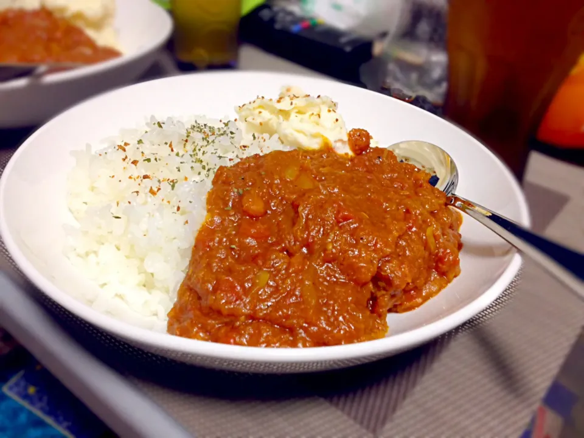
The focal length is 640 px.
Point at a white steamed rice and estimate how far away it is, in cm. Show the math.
Position in the image: (146, 208)
Endpoints: (90, 301), (203, 118)
Size in pixels = sqrt((203 - 90)**2 + (301 - 118)**2) = 215 px
True size ~ 10.0 cm
Distance = focal length * true size / size in pixels = 640 * 10.0 / 215 = 29.8 cm
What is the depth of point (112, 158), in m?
0.315
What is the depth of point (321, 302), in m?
0.252
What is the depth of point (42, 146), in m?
0.297
